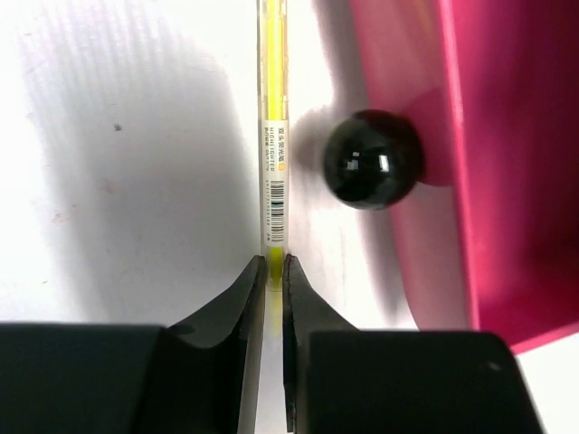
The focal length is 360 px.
- What's the distance from my viewpoint to point 80,136? Reply in plain English.
- 12 cm from the camera.
- What's the range from the camera to point 49,274? Reply in plain English.
- It's 14 cm away.
- In this picture, how far from the camera is point 536,373? Reply in plain English.
- Estimated at 21 cm.
- Let me know the depth of point 63,279. Reply in plain English.
- Looks like 14 cm.
- Of the two, point 240,289 and point 537,308, which is closest to the camera? Reply in plain English.
- Point 240,289 is in front.
- distance from camera to point 262,263? Reply in plain English.
- I'd estimate 13 cm.
- Point 80,136 is how far from point 240,289? Reply in plain English.
- They're about 8 cm apart.
